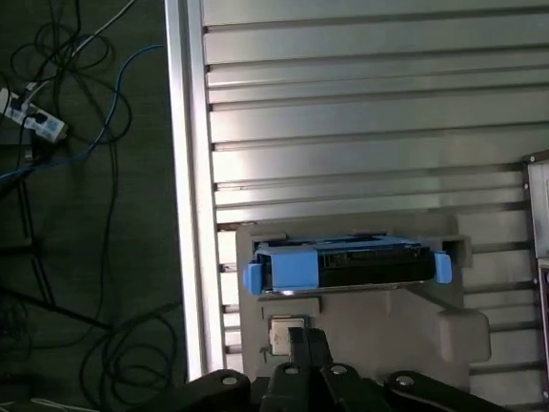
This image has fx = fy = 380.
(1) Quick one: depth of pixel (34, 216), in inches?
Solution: 47.6 in.
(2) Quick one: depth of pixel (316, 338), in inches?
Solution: 5.9 in.
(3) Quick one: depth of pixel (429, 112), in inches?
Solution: 14.8 in.
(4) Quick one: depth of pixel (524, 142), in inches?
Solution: 14.8 in.
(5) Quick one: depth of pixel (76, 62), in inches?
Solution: 48.1 in.
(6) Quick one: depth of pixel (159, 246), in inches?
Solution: 47.8 in.
